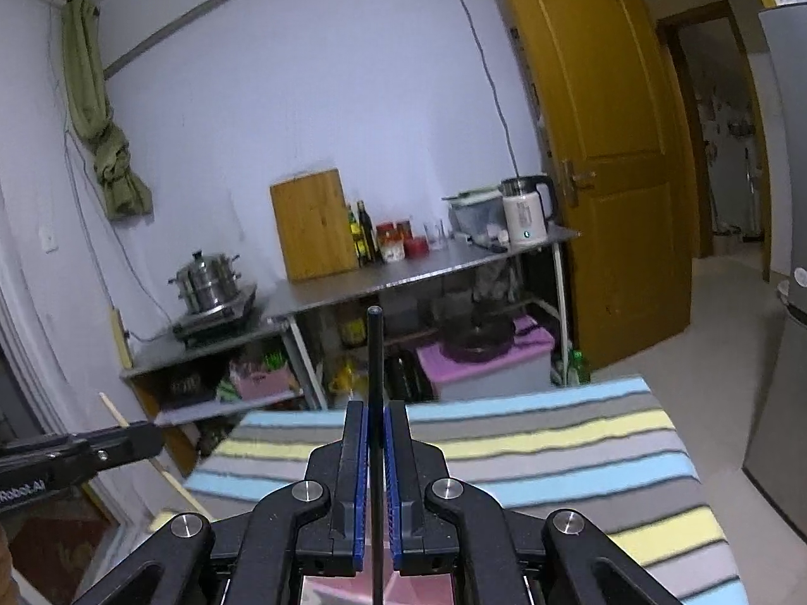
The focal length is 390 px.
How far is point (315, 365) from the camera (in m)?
1.490
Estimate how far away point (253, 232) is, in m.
1.654
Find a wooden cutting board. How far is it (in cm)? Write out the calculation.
Location: (312, 215)
Edges: (278, 232), (347, 218)
Size in pixels = sqrt((347 - 278)^2 + (232 - 218)^2) = 70 px
True size ≈ 30.8 cm
Distance from the camera = focal length * true size / size in pixels = 390 * 30.8 / 70 = 171.6 cm
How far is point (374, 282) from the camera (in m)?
1.355
